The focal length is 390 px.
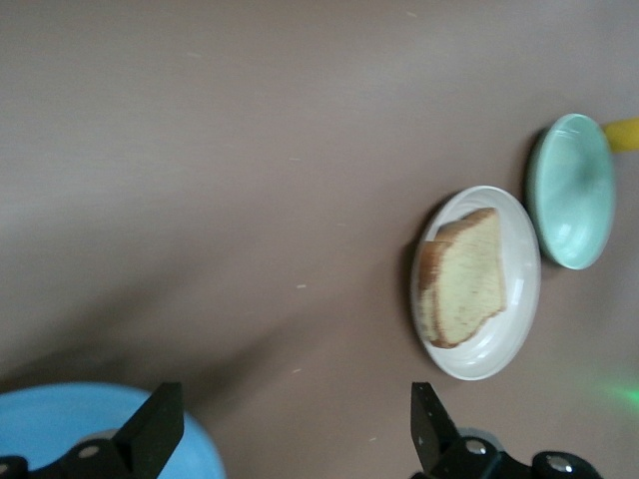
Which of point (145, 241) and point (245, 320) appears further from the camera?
point (245, 320)

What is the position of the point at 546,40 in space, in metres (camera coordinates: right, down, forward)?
(0.284, -0.258, 0.486)

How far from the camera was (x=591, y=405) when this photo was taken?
595 millimetres

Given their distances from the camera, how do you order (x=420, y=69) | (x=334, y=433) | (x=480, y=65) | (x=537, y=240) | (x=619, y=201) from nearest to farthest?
(x=334, y=433) < (x=420, y=69) < (x=480, y=65) < (x=537, y=240) < (x=619, y=201)

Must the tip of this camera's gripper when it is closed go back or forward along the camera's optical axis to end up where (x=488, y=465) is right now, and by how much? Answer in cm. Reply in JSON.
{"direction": "back", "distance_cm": 6.8}

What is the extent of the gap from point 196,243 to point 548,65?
496 mm

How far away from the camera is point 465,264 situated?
36.6 centimetres

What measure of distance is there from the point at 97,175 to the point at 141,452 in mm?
176

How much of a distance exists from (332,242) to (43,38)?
0.230 m

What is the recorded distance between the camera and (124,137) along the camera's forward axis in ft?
0.785

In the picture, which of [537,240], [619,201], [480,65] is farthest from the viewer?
[619,201]

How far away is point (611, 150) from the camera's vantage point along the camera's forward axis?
0.588 metres

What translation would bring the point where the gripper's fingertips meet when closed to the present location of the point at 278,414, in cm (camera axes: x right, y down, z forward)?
(-2.5, 7.2, 13.9)

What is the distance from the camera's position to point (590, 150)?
0.533m

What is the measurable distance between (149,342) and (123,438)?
0.483 feet

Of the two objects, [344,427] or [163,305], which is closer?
[163,305]

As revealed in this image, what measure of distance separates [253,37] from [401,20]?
15.7 centimetres

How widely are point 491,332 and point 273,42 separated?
0.368 m

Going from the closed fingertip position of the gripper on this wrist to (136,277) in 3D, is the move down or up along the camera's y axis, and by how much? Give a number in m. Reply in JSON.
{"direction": "up", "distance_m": 0.041}

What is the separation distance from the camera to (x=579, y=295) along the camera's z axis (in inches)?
22.16

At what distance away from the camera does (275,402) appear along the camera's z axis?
302 millimetres

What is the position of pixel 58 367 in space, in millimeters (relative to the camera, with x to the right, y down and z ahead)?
(-155, 73, 224)

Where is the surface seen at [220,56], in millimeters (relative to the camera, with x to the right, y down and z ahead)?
(-72, -132, 270)

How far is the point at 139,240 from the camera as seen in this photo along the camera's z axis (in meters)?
0.246

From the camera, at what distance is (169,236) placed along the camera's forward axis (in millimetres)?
256

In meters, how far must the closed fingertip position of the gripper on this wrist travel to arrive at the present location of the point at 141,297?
0.138

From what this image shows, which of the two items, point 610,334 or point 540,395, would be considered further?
point 610,334
